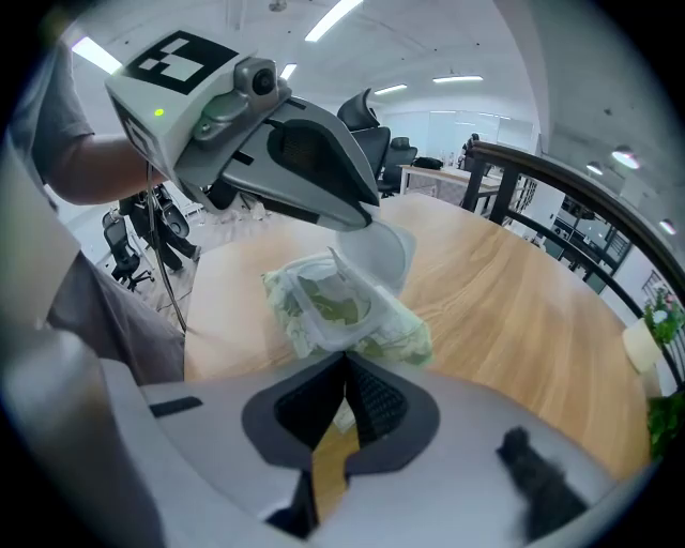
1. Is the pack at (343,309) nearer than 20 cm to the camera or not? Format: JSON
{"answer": true}
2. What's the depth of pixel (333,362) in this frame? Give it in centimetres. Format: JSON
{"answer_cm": 9.1}
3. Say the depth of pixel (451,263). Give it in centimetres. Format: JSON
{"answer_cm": 26.1}
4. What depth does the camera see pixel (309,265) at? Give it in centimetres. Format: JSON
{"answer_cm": 15.7}
